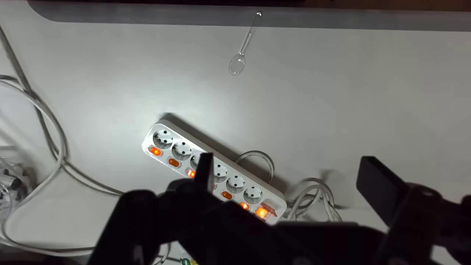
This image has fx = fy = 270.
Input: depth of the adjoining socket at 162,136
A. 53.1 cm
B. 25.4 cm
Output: A
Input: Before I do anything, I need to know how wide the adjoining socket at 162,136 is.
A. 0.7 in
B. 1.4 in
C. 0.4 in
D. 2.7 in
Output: B
